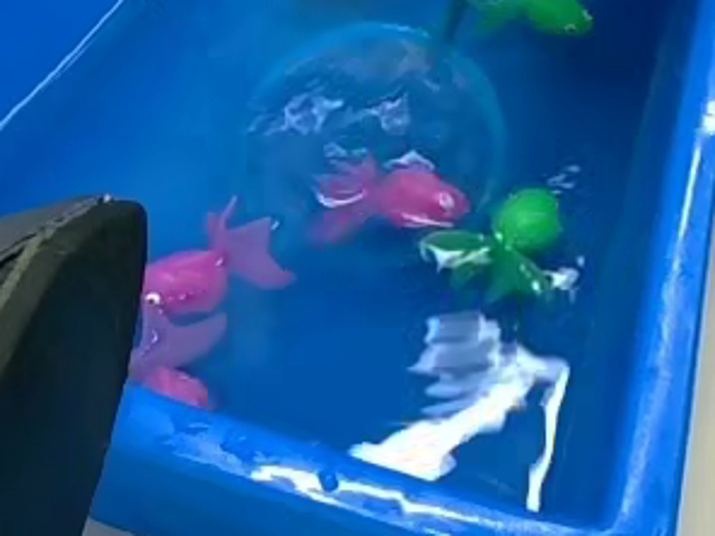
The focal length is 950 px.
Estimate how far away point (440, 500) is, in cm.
13.8
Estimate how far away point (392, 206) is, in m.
0.252
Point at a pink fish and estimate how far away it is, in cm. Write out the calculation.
Pixel: (409, 196)
Opposite edges: (322, 204), (449, 185)
Apparent size = sqrt((449 - 322)^2 + (204 - 185)^2) = 128 px
Actual size ≈ 3.4 cm
Distance from the camera = focal length * actual size / apparent size = 950 * 3.4 / 128 = 25.2 cm
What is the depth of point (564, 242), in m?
0.249
